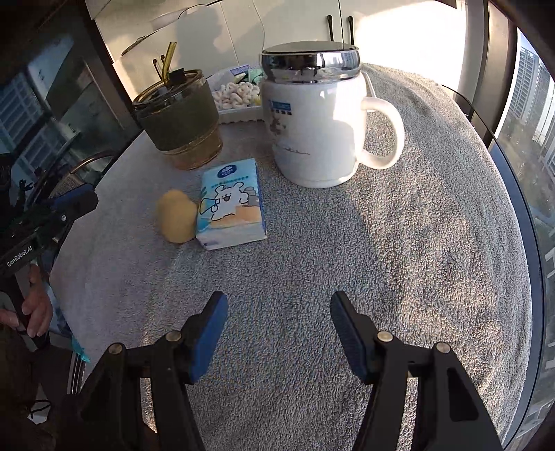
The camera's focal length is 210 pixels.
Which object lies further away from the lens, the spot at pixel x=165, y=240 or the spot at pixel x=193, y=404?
the spot at pixel x=165, y=240
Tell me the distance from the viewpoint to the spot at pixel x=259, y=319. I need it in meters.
0.140 m
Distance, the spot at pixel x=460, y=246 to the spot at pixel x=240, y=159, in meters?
0.244 m
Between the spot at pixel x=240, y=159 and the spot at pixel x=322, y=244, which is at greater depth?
the spot at pixel x=240, y=159
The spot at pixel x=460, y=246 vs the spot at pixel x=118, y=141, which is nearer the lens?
the spot at pixel x=460, y=246
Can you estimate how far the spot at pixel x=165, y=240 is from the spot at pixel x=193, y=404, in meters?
0.152 m
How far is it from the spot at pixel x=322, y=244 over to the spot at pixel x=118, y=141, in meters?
1.483 m
